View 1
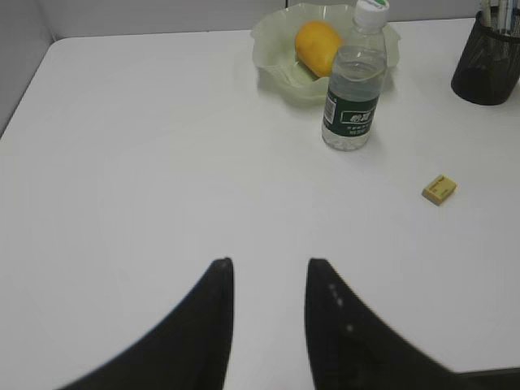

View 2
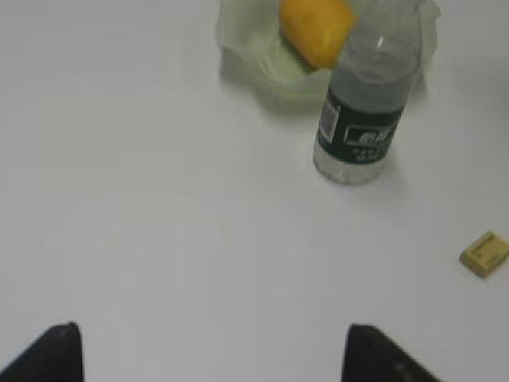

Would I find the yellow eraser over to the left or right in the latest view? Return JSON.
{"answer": "right"}

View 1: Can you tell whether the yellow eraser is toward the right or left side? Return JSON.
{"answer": "right"}

